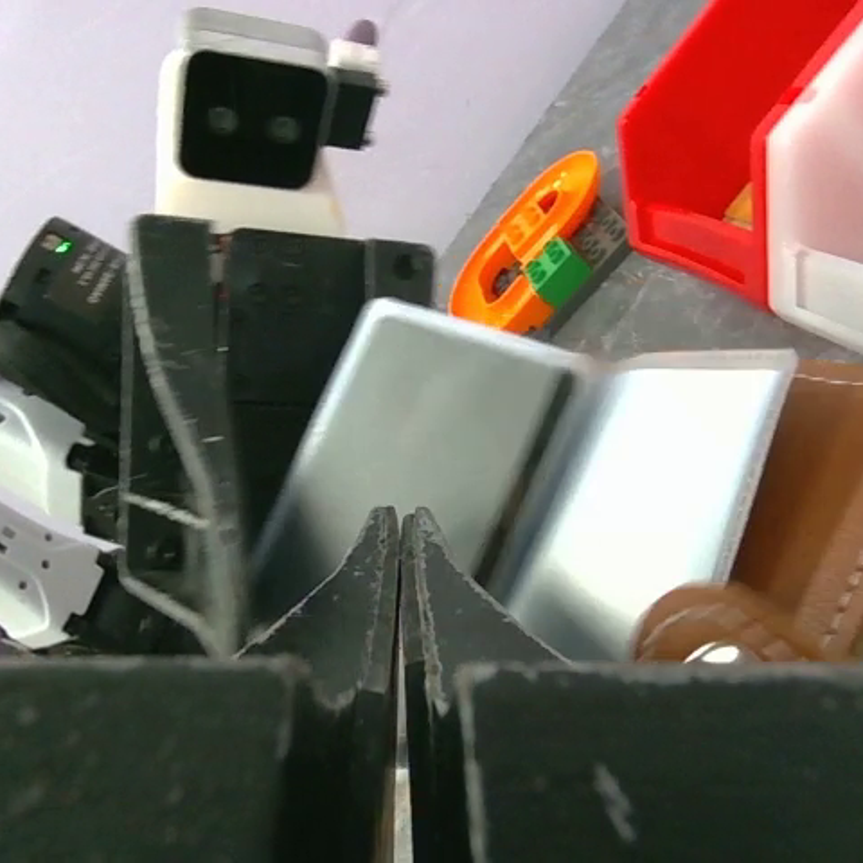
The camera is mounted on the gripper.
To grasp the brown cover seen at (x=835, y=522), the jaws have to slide right.
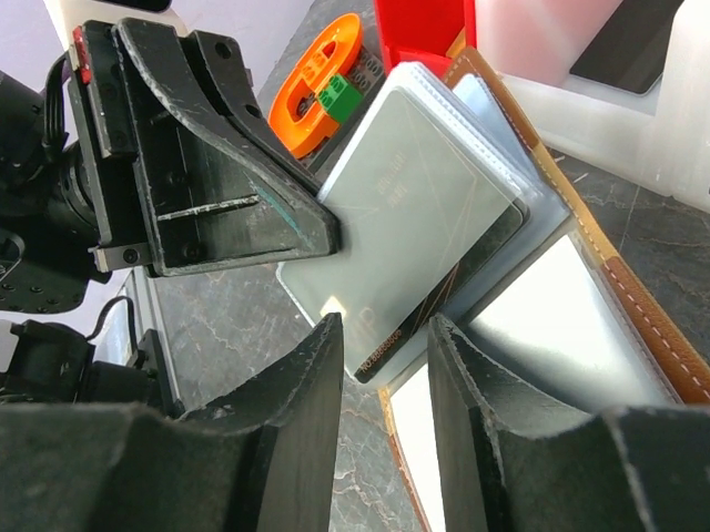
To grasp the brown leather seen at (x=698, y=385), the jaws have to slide right.
